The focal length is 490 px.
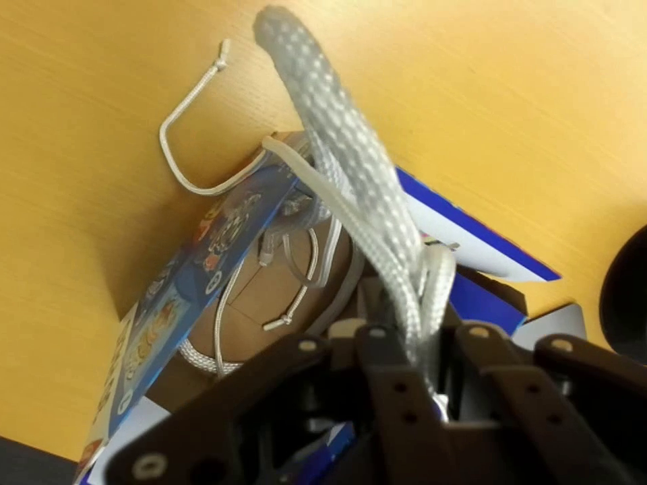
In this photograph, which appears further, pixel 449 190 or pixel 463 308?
pixel 449 190

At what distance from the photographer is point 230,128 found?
44.9cm

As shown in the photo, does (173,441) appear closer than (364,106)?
Yes

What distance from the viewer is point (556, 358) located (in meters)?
0.118

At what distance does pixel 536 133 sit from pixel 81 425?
1.794 ft

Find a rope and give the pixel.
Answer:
(350, 148)

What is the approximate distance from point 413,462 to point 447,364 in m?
0.066

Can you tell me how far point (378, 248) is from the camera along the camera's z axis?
0.139 m

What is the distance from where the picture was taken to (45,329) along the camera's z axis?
45.4 centimetres

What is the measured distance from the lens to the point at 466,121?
1.637 feet

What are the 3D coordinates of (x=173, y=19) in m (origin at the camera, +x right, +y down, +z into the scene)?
(-0.127, -0.188, 0.415)

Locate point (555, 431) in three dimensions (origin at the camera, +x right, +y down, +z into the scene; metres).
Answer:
(0.040, 0.033, 0.086)

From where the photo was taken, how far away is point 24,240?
43.1cm

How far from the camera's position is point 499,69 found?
493 mm

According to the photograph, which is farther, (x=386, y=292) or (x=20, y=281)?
(x=20, y=281)

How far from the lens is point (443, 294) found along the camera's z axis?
0.469 ft

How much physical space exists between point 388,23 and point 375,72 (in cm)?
4.5

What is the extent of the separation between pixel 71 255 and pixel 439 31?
400mm
